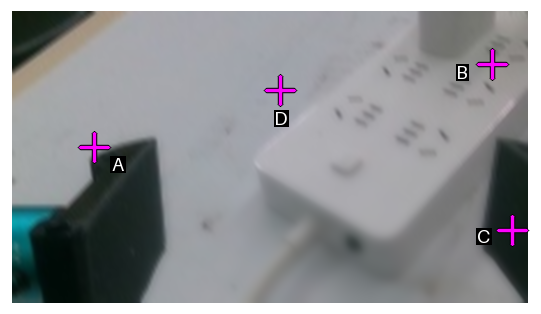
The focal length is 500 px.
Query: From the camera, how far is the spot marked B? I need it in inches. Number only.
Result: 10.4
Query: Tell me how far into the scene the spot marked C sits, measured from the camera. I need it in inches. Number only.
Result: 3.9
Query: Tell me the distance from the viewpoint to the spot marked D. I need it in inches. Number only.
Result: 13.4
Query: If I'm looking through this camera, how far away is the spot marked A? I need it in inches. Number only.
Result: 13.4
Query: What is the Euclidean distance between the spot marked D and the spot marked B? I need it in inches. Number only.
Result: 5.3
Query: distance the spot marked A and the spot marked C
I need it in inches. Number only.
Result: 11.7
